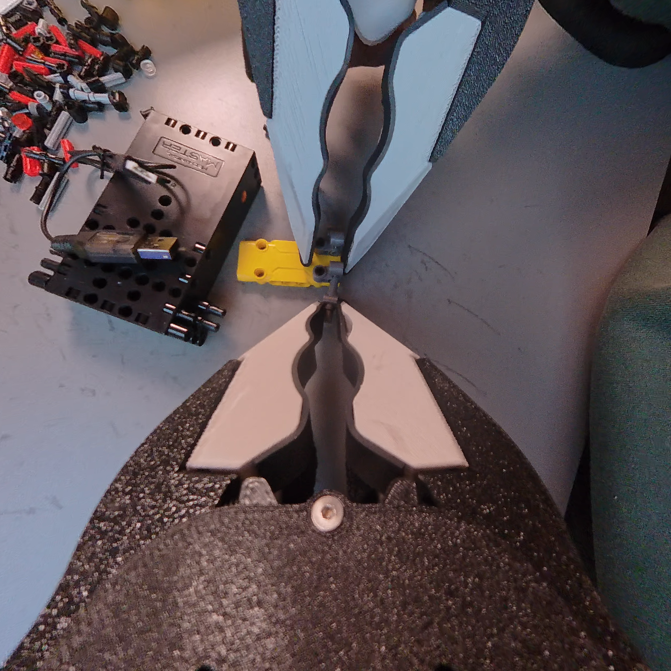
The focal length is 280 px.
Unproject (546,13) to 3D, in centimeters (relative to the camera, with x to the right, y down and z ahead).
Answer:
(16.2, -24.7, 21.6)

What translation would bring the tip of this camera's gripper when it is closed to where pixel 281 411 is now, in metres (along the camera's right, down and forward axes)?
(-0.015, 0.035, -0.075)

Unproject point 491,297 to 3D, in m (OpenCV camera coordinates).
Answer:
(0.096, -0.023, 0.173)

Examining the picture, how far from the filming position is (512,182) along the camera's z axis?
188 mm

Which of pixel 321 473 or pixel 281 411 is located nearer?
pixel 281 411

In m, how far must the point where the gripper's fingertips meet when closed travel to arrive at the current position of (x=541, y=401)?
0.132

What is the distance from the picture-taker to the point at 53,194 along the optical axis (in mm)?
132

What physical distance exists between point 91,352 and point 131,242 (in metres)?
0.067

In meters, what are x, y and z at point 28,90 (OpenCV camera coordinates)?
(-0.175, -0.140, 0.161)

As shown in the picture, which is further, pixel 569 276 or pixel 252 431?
pixel 569 276

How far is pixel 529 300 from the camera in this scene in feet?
0.574

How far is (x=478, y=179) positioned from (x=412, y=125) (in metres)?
0.103

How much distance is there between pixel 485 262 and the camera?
17.6 centimetres

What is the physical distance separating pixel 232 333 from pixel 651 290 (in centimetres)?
22.2

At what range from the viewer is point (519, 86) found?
0.663 feet

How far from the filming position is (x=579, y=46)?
21.4 cm

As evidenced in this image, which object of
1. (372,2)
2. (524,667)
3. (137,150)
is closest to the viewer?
(524,667)

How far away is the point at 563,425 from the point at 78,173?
31.4 cm

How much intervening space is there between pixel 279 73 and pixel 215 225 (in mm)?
67

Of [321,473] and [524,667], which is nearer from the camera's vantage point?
[524,667]

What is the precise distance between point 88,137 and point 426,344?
23.1 centimetres

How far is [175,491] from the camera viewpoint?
5.9 cm

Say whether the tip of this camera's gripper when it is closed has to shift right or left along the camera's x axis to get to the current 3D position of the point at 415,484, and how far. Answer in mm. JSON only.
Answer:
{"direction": "right", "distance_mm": 17}

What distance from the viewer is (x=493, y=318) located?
0.170 metres

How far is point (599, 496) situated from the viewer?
0.139m

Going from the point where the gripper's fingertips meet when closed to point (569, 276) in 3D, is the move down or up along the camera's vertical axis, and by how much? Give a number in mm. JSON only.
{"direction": "up", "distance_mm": 23}

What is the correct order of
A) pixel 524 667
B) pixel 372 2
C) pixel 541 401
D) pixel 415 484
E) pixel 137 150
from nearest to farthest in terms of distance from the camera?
1. pixel 524 667
2. pixel 415 484
3. pixel 372 2
4. pixel 137 150
5. pixel 541 401
